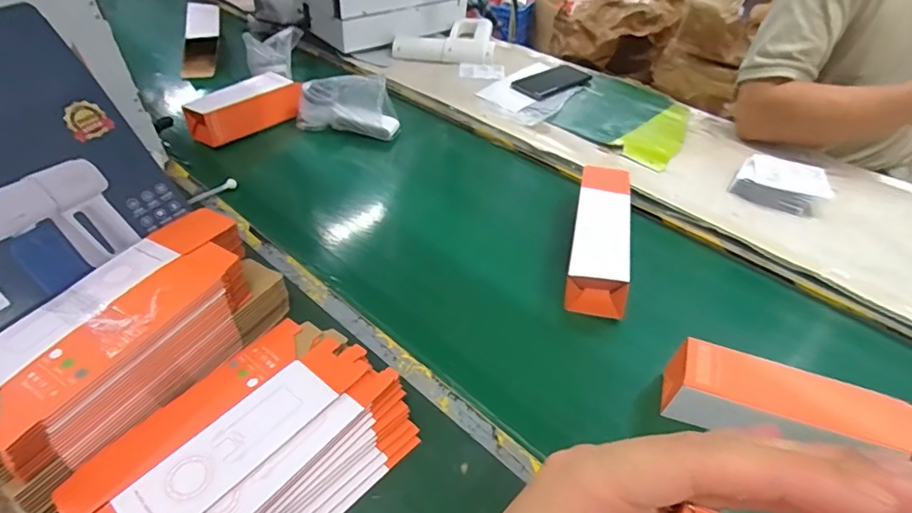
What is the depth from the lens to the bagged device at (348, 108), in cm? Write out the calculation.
Opposite edges: (298, 109), (400, 123)
Actual size across the line of sight ≈ 16.9 cm
Size in the image = √((400 − 298)² + (123 − 109)²) = 103 px
Focal length ≈ 510 px
Distance from the camera = focal length × actual size ÷ size in the image = 510 × 16.9 ÷ 103 = 83.7 cm
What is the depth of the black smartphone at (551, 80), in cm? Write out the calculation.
Opposite edges: (510, 86), (591, 76)
Actual size across the line of sight ≈ 15.7 cm
Size in the image = √((591 − 510)² + (86 − 76)²) = 82 px
Distance from the camera = focal length × actual size ÷ size in the image = 510 × 15.7 ÷ 82 = 97.6 cm
